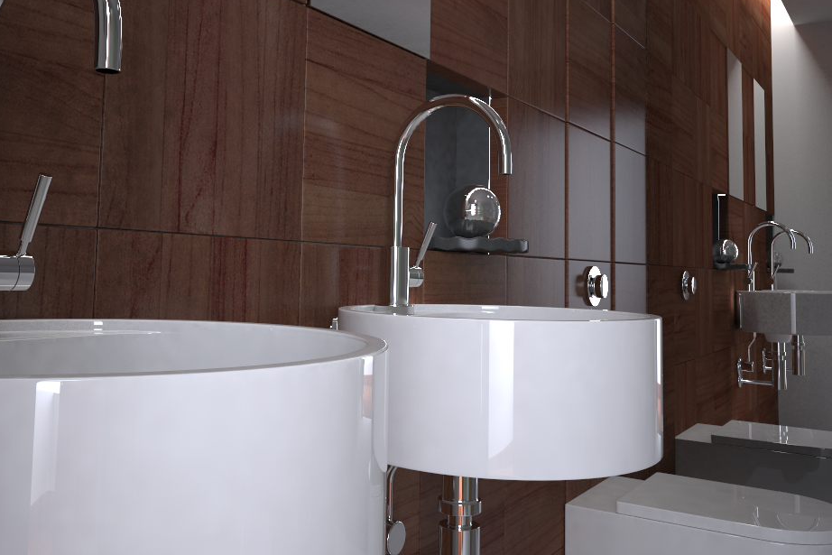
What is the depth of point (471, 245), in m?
1.429
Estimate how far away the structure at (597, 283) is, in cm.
194.4
